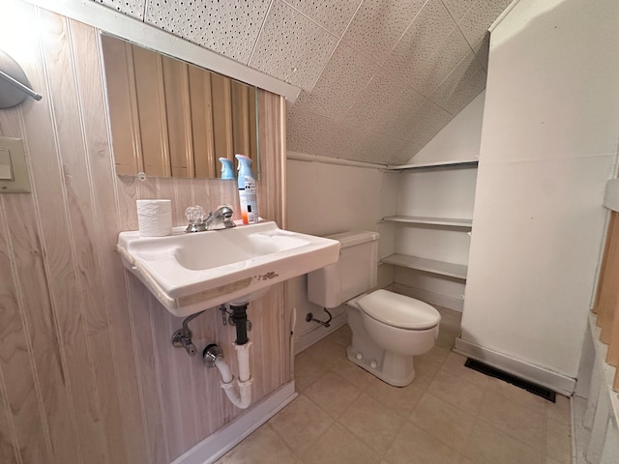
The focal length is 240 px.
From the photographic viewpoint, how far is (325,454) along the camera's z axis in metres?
1.03

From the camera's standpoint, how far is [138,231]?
0.77 meters

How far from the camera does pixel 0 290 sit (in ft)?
1.96

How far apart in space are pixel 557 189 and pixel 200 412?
6.35 feet

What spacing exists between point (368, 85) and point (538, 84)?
0.85 m

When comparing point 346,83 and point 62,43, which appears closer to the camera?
point 62,43

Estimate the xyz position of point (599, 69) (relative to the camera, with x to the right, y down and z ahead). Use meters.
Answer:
(1.30, -0.73, 1.10)

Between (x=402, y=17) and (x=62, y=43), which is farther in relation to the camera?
(x=402, y=17)

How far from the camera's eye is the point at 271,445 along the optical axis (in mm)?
1067

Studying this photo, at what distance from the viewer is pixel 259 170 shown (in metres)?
1.06

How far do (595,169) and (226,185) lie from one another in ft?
5.50

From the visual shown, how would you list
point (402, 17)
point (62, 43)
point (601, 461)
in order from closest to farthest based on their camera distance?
point (62, 43) < point (601, 461) < point (402, 17)

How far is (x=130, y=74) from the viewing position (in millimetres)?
722

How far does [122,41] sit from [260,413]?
1511 mm

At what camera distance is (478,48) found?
142 centimetres

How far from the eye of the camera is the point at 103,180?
707mm

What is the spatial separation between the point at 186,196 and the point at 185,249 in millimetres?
207

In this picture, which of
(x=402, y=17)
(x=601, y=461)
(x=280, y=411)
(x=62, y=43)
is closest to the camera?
(x=62, y=43)

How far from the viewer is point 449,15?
113 centimetres

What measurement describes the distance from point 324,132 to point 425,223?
125 cm

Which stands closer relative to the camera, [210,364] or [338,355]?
[210,364]

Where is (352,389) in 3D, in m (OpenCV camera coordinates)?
(0.24, 0.88, 1.37)

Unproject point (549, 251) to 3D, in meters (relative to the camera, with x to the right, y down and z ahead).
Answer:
(1.26, 0.10, 1.28)
